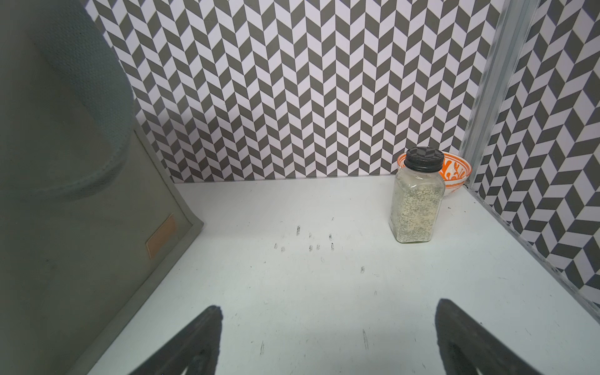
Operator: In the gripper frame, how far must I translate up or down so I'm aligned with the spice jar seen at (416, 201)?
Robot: 4.0 centimeters down.
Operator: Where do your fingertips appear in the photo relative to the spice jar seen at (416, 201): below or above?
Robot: Below.
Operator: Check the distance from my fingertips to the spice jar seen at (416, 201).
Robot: About 21.9 centimeters.
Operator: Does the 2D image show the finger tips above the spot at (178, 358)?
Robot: Yes.
